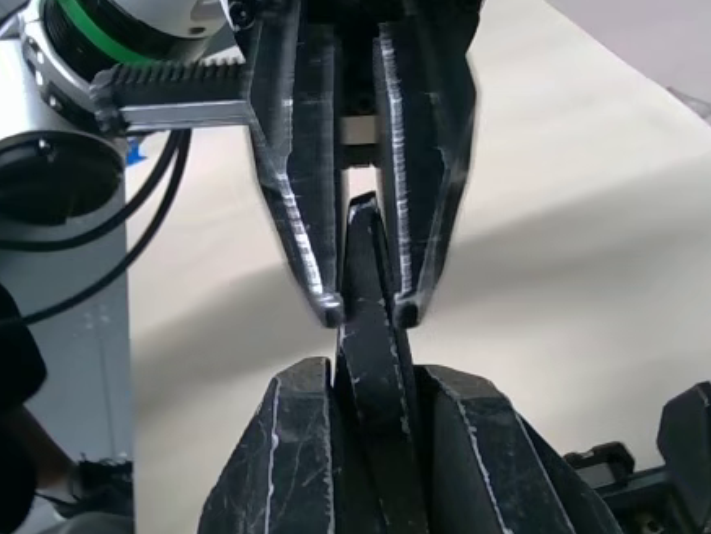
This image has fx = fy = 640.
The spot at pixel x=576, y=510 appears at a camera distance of 64 mm.
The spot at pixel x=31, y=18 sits 243 mm from the camera.
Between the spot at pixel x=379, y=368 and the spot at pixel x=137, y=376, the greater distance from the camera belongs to the spot at pixel x=137, y=376.
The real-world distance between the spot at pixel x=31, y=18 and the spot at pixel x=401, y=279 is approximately 221 mm.
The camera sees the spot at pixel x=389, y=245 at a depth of 92 mm.
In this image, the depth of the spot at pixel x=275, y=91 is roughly 107 mm.
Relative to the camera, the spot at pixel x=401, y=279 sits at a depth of 90 mm.
